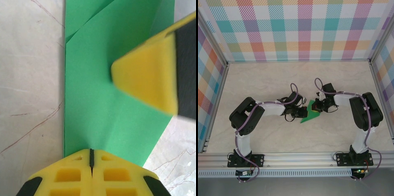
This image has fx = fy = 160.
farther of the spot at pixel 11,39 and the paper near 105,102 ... the paper near 105,102
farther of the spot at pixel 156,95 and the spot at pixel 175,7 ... the spot at pixel 175,7
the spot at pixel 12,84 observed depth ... 65 mm
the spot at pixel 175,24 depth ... 78 mm
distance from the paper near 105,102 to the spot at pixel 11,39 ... 57 mm
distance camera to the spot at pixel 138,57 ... 74 mm
